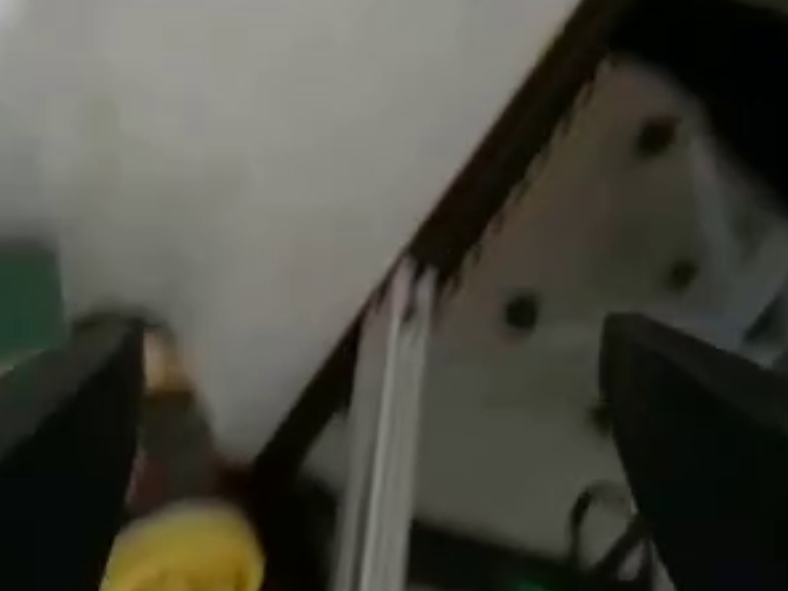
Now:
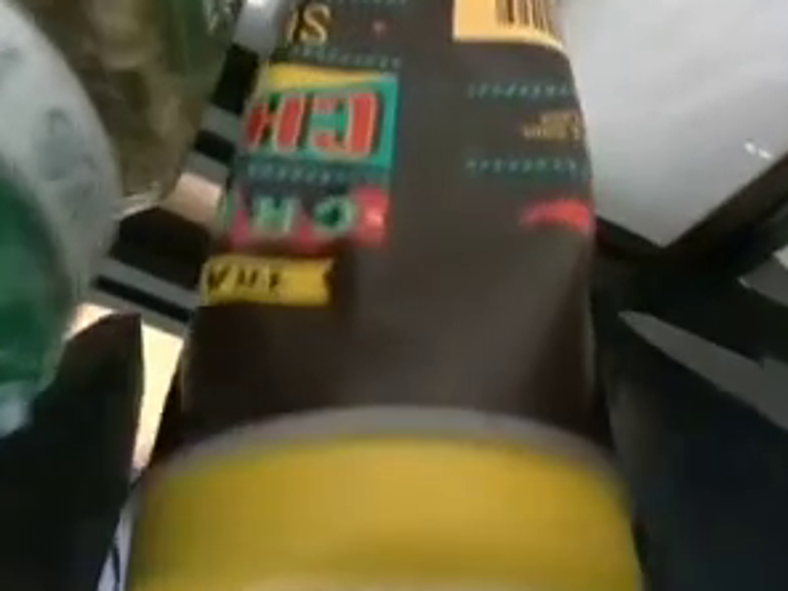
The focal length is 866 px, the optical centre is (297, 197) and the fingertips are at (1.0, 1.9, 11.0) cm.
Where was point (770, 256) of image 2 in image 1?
[298, 464]
